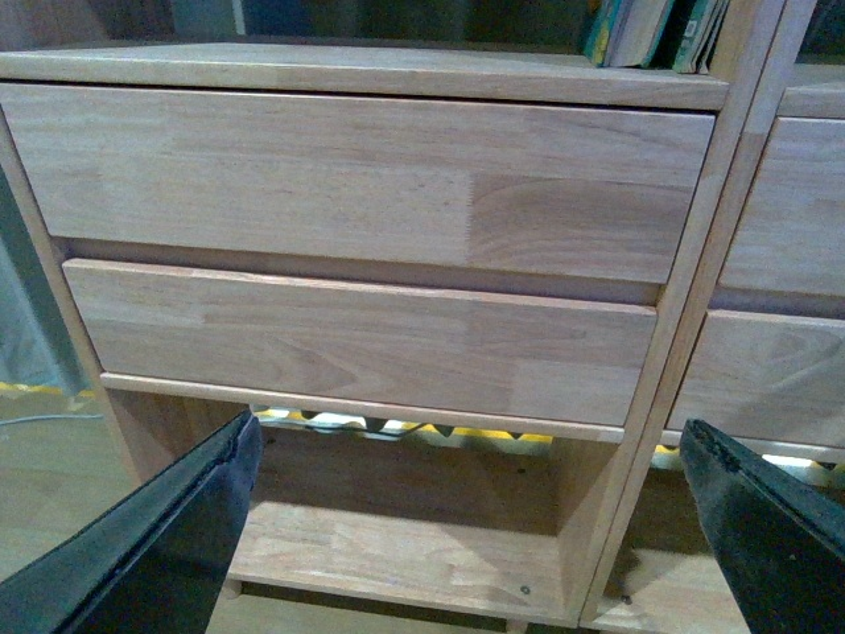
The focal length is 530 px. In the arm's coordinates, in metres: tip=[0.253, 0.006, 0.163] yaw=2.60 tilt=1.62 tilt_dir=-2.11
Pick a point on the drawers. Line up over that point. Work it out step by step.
Drawers: pixel (371, 184)
Going straight down, the gripper lands: below the picture
Offset right in the picture ≈ -0.046 m
Offset up in the picture ≈ 0.335 m
Picture right, in the arm's axes = (cos(yaw), sin(yaw)) = (cos(2.60), sin(2.60)) = (-0.857, 0.516)
Picture up, in the arm's axes = (-sin(yaw), cos(yaw)) = (-0.516, -0.857)
Move = offset right * picture right + offset up * picture up = -0.046 * (-0.857, 0.516) + 0.335 * (-0.516, -0.857) = (-0.133, -0.311) m
Goal = tip + move = (0.253, 0.006) + (-0.133, -0.311) = (0.120, -0.305) m
Length of the move = sqrt((-0.133)^2 + (-0.311)^2) = 0.338 m
Lined up before moving (within 0.02 m)? 0.338 >= 0.02, so no
